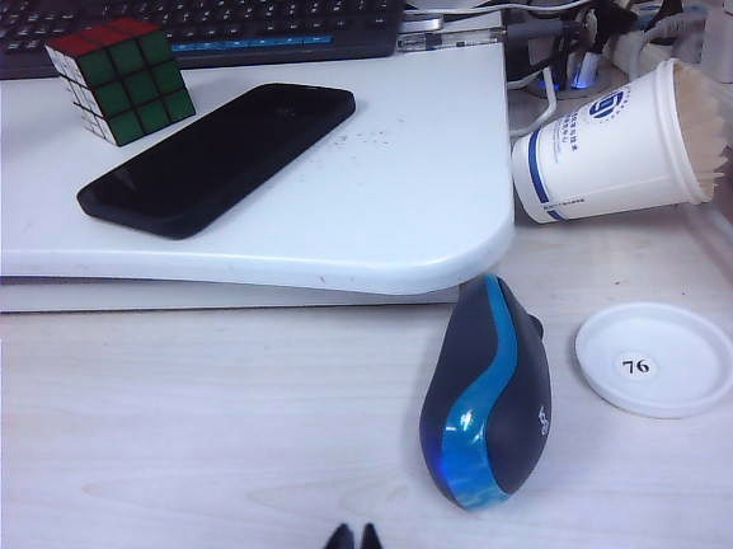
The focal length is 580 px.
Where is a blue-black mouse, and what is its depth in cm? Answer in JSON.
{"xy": [489, 395], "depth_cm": 20.0}
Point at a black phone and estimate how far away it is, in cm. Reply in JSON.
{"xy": [217, 153], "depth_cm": 32.8}
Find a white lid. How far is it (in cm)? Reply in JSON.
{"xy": [657, 360], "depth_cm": 27.3}
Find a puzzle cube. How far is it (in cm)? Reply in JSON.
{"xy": [121, 79], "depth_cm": 35.9}
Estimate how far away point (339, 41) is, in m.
0.44
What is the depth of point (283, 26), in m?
0.46
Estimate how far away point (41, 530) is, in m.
0.24
